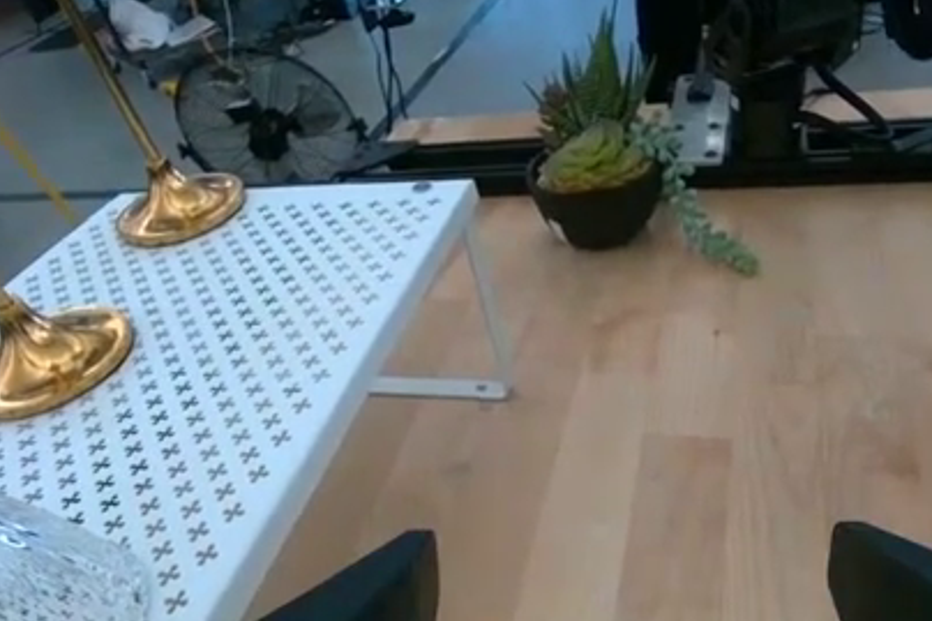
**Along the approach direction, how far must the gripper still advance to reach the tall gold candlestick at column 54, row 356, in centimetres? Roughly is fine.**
Roughly 18 centimetres ahead of the tips.

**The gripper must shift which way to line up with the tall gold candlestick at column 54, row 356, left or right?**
Confirmed: left.

